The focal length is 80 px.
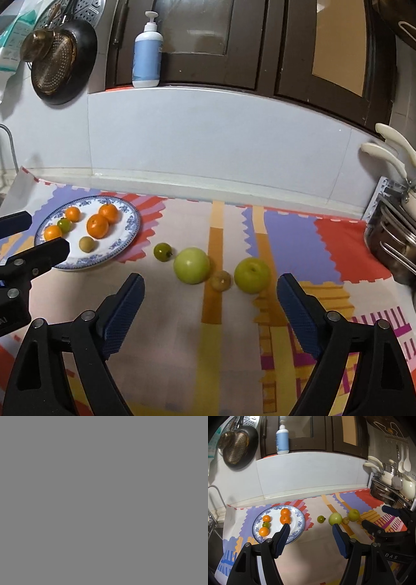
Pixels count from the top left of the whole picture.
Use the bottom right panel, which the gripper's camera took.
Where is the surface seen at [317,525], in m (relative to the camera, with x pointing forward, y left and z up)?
(0.280, -0.024, -0.077)

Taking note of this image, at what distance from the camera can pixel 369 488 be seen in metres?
0.49

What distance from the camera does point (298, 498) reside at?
414mm

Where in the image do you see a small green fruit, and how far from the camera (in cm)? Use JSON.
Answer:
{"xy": [266, 524], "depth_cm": 25.0}

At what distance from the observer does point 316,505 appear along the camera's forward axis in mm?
384

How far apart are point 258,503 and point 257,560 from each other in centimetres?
29.5

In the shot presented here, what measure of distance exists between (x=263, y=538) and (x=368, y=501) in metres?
0.57

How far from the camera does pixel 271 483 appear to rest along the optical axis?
1.130 ft

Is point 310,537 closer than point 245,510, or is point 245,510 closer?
point 310,537

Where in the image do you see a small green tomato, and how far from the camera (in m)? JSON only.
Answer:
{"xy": [320, 519], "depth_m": 0.281}

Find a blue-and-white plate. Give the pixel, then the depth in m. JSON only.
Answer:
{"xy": [299, 520], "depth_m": 0.293}

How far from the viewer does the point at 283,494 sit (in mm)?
394

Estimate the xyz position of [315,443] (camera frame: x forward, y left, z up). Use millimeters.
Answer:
(347, -22, 331)

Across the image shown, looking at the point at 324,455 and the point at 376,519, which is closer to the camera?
the point at 376,519

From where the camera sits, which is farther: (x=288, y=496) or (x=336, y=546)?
(x=288, y=496)

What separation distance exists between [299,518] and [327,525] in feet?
0.36

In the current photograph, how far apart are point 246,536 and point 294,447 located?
1.539ft

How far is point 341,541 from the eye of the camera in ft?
0.25

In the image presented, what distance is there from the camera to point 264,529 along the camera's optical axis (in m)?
0.22

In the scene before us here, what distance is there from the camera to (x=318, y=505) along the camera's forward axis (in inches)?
15.10
